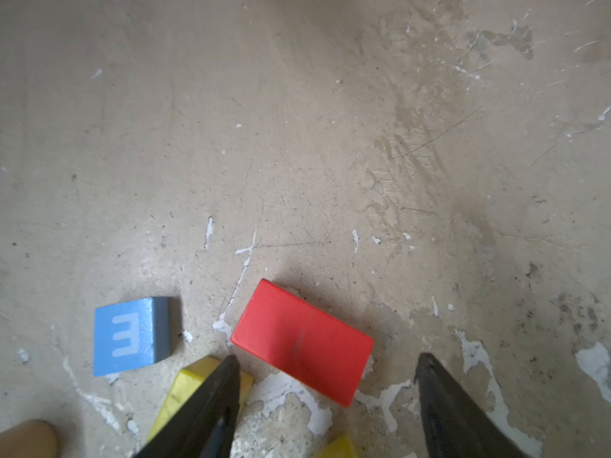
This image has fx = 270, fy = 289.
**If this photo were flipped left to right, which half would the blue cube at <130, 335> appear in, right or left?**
right

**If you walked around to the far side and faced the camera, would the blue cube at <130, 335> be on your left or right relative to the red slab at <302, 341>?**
right

